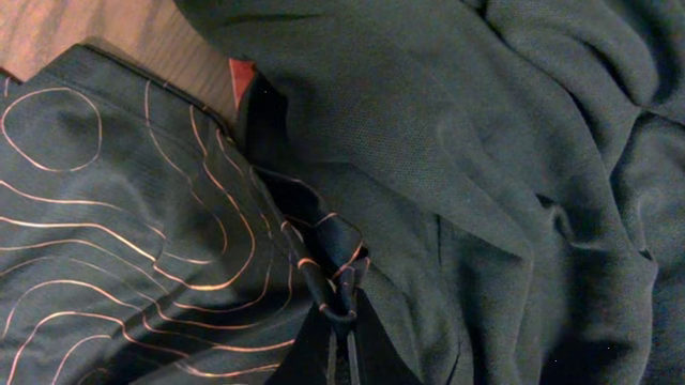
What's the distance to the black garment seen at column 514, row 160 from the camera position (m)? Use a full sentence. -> Looking through the camera, the black garment seen at column 514, row 160 is about 0.16 m away.
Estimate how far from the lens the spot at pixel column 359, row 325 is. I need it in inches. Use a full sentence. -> In this image, the depth of the spot at pixel column 359, row 325 is roughly 3 in.
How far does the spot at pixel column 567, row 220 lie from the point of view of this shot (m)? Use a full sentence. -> The camera is separated from the spot at pixel column 567, row 220 by 0.15 m.
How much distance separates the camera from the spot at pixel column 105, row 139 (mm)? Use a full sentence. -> The z-distance from the camera to the spot at pixel column 105, row 139 is 160 mm.
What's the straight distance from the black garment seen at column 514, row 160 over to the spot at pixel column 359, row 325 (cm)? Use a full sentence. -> The distance separating the black garment seen at column 514, row 160 and the spot at pixel column 359, row 325 is roughly 12 cm.
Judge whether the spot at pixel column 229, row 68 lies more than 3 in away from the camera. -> Yes.
